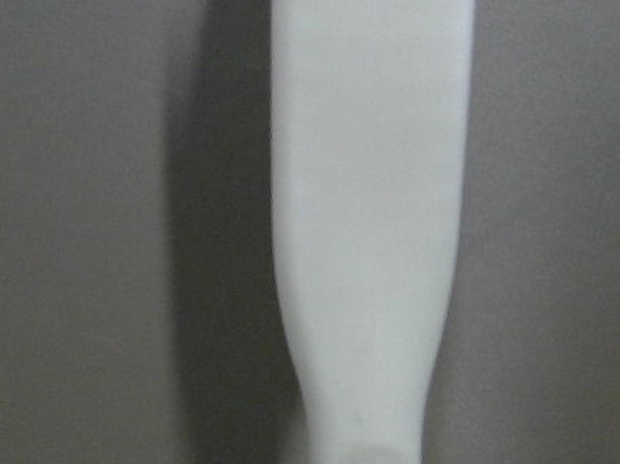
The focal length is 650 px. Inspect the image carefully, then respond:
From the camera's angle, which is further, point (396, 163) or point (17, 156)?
point (17, 156)

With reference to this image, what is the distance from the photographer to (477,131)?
214mm

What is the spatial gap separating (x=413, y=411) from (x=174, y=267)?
0.109 m

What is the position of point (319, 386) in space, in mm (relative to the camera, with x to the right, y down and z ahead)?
(2, 29, 122)

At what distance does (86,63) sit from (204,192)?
0.181 ft

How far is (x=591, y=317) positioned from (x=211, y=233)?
131 millimetres

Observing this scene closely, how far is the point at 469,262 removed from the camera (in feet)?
0.711

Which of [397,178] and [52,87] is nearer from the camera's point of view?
[397,178]

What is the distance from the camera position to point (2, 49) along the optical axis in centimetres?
20.1

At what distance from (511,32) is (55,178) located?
0.511 ft

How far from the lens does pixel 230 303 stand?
0.211 meters

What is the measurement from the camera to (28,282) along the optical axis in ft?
0.676

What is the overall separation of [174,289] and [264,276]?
0.029m

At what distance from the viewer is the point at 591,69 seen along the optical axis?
8.50 inches

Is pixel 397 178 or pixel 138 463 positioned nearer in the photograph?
pixel 397 178

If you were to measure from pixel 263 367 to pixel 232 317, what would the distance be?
0.020 metres

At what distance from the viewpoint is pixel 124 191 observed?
8.13 inches

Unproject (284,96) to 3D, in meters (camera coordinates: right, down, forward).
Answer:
(-0.005, -0.025, 0.117)

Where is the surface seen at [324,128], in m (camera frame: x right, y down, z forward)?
(0.003, -0.019, 0.116)

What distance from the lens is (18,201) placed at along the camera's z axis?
0.670 feet

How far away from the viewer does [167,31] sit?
0.204m
